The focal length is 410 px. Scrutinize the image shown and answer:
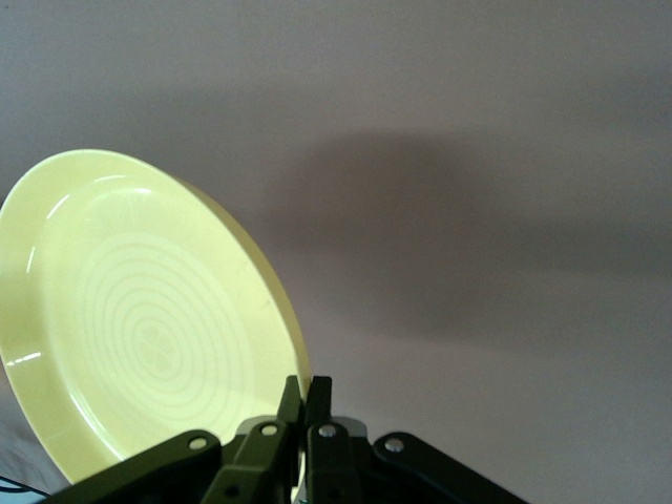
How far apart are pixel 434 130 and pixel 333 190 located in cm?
9.7

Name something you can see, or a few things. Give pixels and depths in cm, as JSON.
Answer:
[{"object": "plate", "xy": [147, 315], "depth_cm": 19.7}]

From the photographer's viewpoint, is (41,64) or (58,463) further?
(41,64)

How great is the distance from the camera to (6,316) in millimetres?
213

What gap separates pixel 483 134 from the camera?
0.968 feet

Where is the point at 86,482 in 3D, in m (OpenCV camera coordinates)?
(-0.060, 0.054, 0.095)

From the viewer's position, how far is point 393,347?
418 mm

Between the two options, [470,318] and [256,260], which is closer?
[256,260]

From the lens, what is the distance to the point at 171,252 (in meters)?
0.176

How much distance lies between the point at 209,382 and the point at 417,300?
0.770 feet

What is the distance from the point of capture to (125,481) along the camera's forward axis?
0.313 feet

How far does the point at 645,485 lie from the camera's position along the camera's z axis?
417mm

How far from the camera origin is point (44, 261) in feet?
0.685

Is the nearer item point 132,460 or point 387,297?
point 132,460

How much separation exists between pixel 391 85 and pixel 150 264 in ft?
0.688

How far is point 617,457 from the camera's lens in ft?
1.338

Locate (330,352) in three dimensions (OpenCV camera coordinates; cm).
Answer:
(-0.9, 10.8, 44.7)

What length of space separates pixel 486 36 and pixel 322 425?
263 millimetres
